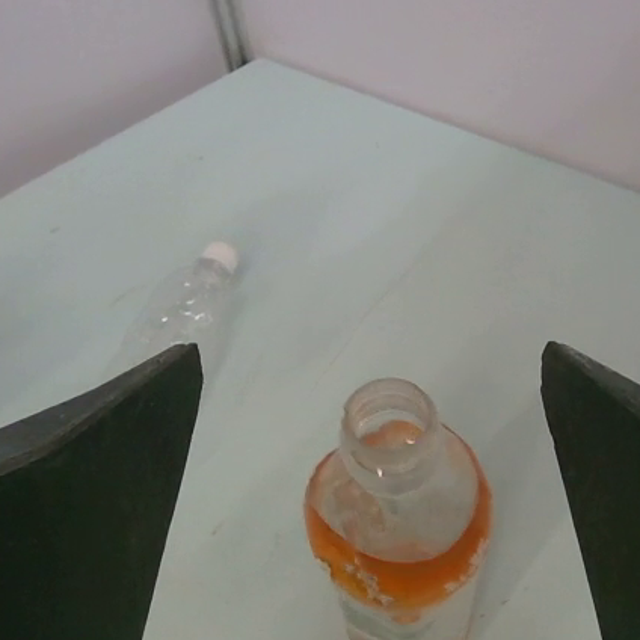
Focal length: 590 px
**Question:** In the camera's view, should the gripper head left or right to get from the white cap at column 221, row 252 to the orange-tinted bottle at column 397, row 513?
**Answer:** right

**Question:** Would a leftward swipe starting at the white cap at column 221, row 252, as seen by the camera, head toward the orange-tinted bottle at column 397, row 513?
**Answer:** no

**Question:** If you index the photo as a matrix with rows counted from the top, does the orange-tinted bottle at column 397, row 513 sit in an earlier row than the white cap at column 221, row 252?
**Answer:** no

